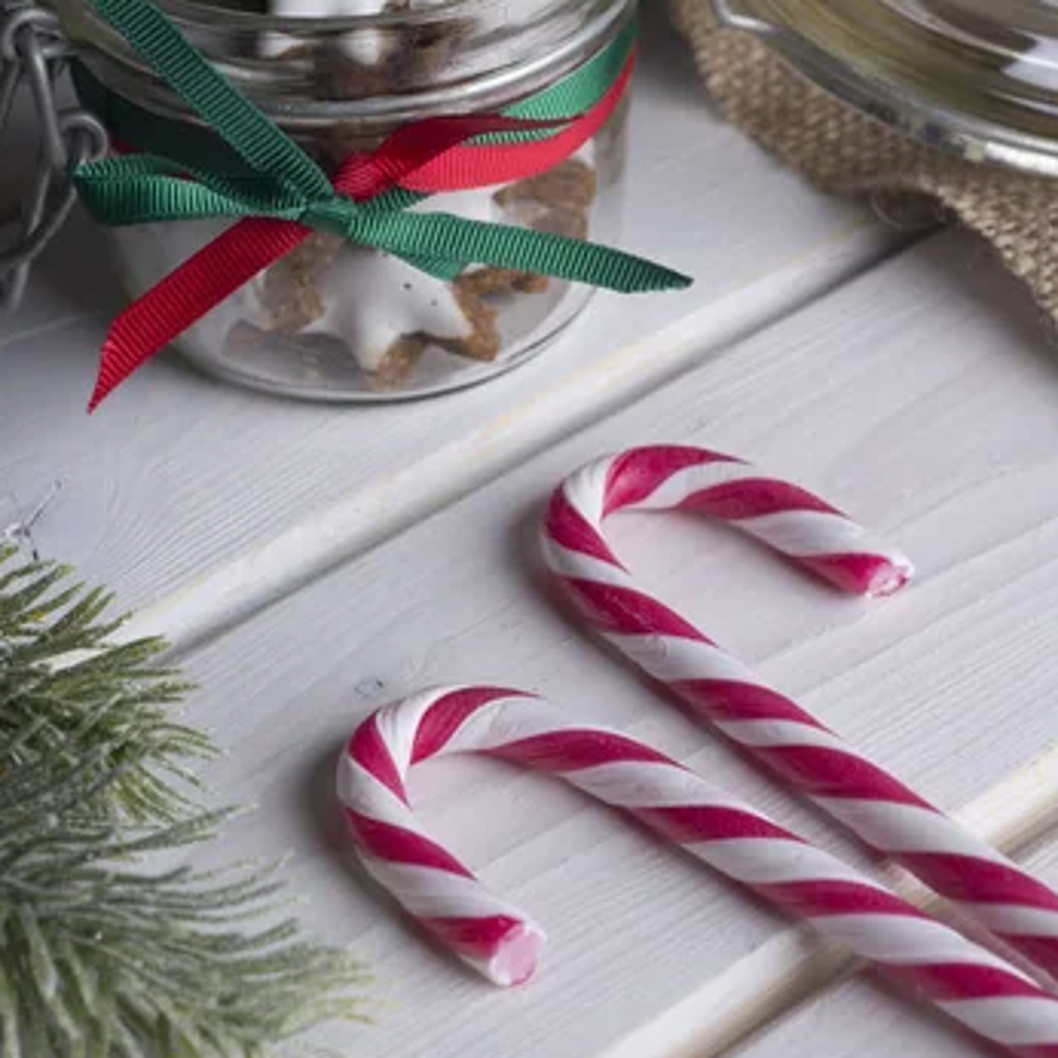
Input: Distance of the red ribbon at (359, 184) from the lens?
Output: I'd say 53.8 centimeters.
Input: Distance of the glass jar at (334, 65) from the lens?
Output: I'd say 52.8 centimeters.
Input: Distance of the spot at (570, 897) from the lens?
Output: I'd say 49.7 centimeters.
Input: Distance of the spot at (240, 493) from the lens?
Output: I'd say 55.9 centimeters.
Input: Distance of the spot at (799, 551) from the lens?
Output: I'd say 54.0 centimeters.
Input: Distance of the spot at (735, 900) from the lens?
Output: I'd say 49.7 centimeters.
